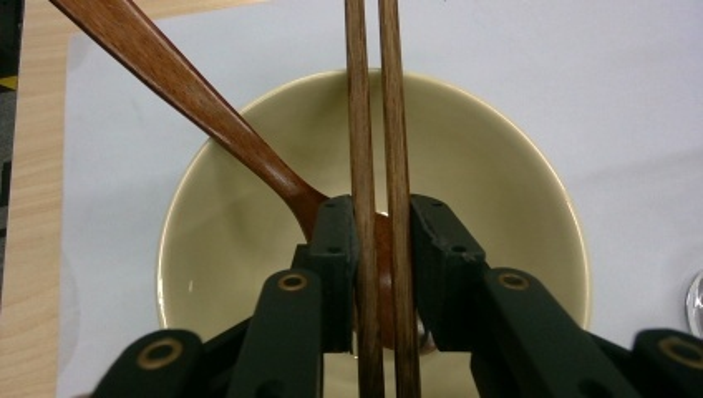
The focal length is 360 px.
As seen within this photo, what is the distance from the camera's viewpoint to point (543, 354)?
5.1 cm

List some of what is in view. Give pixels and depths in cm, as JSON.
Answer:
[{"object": "cream bowl", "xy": [504, 189], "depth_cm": 12.4}, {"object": "wooden spoon", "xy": [199, 108], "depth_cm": 10.4}]

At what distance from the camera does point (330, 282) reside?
74 mm

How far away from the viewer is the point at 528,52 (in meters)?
0.21

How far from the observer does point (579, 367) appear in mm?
49

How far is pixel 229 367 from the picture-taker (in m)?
0.07

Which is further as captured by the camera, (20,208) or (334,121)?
(20,208)

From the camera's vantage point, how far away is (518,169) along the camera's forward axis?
0.384 ft

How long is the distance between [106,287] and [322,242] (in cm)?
13.8

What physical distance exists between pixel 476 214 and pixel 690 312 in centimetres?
11.4

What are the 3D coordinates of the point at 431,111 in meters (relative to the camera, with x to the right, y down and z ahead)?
(0.029, -0.031, 0.127)

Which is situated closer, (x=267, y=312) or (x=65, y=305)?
(x=267, y=312)

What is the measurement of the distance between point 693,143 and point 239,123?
0.778ft

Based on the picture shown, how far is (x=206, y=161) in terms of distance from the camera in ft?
0.36

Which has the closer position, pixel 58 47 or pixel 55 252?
pixel 55 252

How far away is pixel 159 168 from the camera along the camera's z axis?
184mm

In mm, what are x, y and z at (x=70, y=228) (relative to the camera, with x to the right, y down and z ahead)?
(-135, 14, 171)

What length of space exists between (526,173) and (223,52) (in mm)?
181
